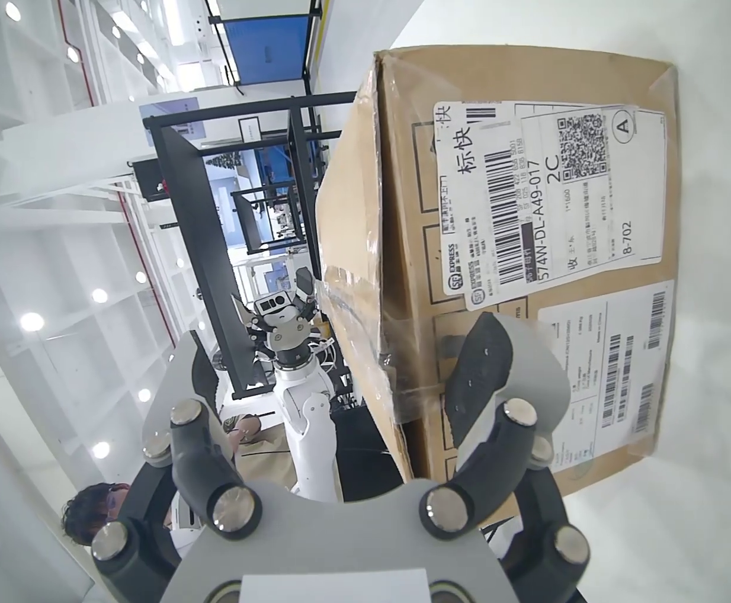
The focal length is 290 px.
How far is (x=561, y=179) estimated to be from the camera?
0.381 feet

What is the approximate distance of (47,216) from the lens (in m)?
3.436

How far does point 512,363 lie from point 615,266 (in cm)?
10.1

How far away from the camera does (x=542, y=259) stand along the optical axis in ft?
0.400

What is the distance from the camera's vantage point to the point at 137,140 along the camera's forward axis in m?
3.204

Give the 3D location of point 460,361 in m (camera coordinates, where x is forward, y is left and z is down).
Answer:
(0.101, -0.033, 0.022)

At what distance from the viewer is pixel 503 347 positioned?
0.083 m

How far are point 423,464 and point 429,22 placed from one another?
0.450 m

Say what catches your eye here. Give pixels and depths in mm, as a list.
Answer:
- box [517,165]: 111 mm

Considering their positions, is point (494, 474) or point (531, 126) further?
point (531, 126)

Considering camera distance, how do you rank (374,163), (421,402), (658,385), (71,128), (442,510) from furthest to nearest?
(71,128) → (658,385) → (421,402) → (374,163) → (442,510)

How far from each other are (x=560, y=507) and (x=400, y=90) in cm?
13.3

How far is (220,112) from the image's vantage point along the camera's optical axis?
61.2 centimetres

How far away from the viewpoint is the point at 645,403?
158 millimetres

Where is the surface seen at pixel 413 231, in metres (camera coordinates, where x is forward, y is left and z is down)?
(0.103, -0.017, -0.024)

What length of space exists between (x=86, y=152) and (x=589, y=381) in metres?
4.966

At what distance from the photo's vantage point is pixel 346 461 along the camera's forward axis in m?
0.880

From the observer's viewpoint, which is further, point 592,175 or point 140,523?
point 592,175
